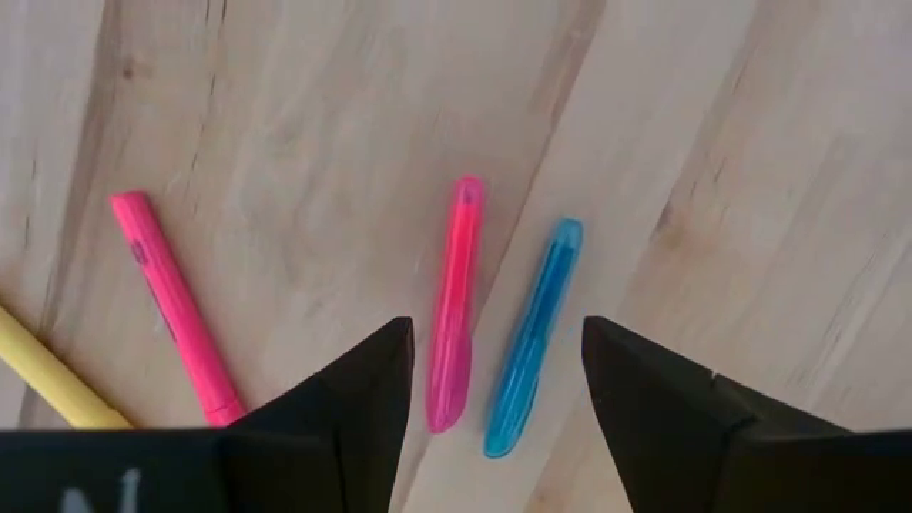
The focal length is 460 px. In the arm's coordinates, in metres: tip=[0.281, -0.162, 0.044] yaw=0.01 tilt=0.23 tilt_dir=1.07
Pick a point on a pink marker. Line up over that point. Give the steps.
Pink marker: at (452, 328)
Where the gripper would land: (474, 297)
Gap right in the image ≈ -0.008 m
Gap up in the image ≈ -0.010 m
Image right, in the arm's axes = (cos(yaw), sin(yaw)) = (cos(0.01), sin(0.01)) = (1.000, 0.010)
Image up, in the arm's axes = (-sin(yaw), cos(yaw)) = (-0.010, 1.000)
Move = gap right · image right + gap up · image up = -0.008 · (1.000, 0.010) + (-0.010) · (-0.010, 1.000) = (-0.008, -0.010) m
Goal = tip + move = (0.281, -0.162) + (-0.008, -0.010) = (0.273, -0.172) m
Distance to move = √((-0.008)² + (-0.010)²) = 0.013 m
Lined up already (within 0.02 m)? 0.013 < 0.02, so yes
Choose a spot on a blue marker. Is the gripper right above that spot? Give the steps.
Blue marker: at (532, 344)
Where the gripper would land: (474, 297)
Gap right in the image ≈ 0.020 m
Gap up in the image ≈ -0.016 m
Image right, in the arm's axes = (cos(yaw), sin(yaw)) = (cos(0.01), sin(0.01)) = (1.000, 0.010)
Image up, in the arm's axes = (-sin(yaw), cos(yaw)) = (-0.010, 1.000)
Move = gap right · image right + gap up · image up = 0.020 · (1.000, 0.010) + (-0.016) · (-0.010, 1.000) = (0.020, -0.016) m
Goal = tip + move = (0.281, -0.162) + (0.020, -0.016) = (0.301, -0.178) m
Distance to move = √(0.020² + (-0.016)²) = 0.026 m
Lined up (within 0.02 m)? 0.026 ≥ 0.02, so no
